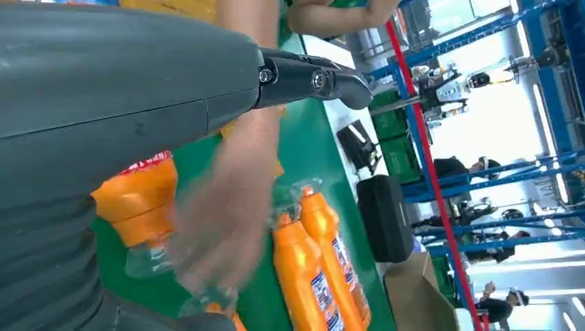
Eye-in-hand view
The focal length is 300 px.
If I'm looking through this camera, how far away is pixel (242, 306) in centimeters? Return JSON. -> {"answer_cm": 40.4}
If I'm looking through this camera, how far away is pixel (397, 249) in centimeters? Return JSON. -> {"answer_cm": 82.5}
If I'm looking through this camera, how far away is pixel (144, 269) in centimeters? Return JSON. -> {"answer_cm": 28.8}
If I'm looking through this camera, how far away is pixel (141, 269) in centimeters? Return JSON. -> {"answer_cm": 28.8}
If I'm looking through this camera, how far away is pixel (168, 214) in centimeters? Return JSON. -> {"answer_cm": 28.1}
